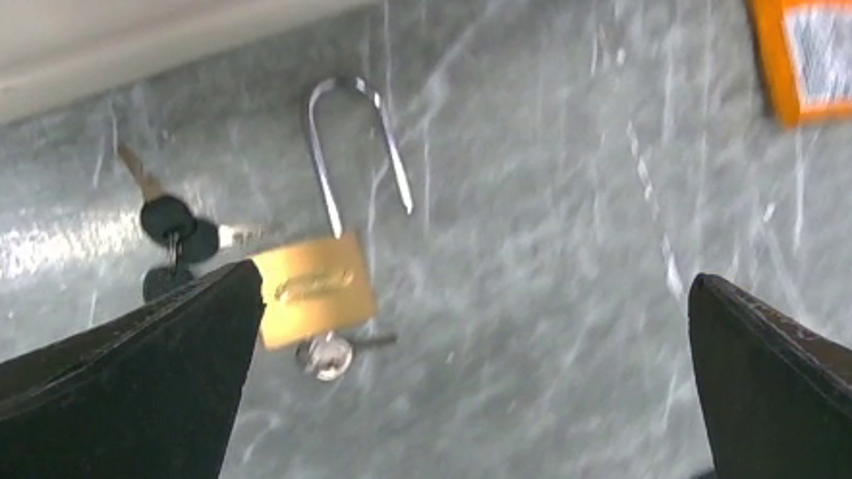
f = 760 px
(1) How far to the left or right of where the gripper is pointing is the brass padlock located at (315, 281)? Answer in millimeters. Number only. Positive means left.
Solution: 87
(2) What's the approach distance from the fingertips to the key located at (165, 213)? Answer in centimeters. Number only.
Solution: 13.6
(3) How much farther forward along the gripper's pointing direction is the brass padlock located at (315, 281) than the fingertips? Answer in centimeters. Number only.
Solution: 12.1
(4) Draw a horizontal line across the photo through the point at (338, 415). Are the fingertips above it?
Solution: yes
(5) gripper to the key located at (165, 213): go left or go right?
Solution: left
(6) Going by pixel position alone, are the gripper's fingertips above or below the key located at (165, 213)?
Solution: below
